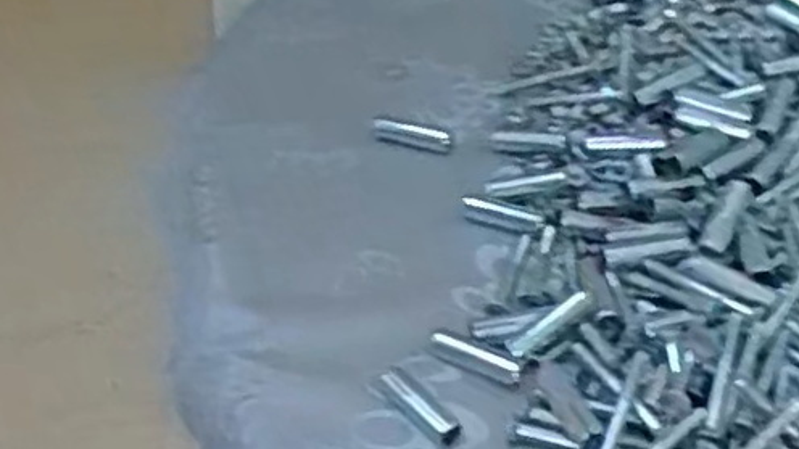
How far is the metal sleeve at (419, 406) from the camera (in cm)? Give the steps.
Edges: (382, 373), (457, 438)
Actual size ≈ 3.9 cm
Size in the image = √((457 − 382)² + (438 − 373)²) = 99 px
Focal length ≈ 1080 px
Depth = focal length × actual size ÷ size in the image = 1080 × 3.9 ÷ 99 = 42.5 cm
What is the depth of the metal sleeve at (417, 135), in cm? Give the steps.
Edges: (371, 126), (452, 144)
Actual size ≈ 4.2 cm
Size in the image = √((452 − 371)² + (144 − 126)²) = 83 px
Depth = focal length × actual size ÷ size in the image = 1080 × 4.2 ÷ 83 = 54.7 cm
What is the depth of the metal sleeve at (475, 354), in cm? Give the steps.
Edges: (429, 338), (521, 376)
Actual size ≈ 4.1 cm
Size in the image = √((521 − 429)² + (376 − 338)²) = 100 px
Depth = focal length × actual size ÷ size in the image = 1080 × 4.1 ÷ 100 = 44.3 cm
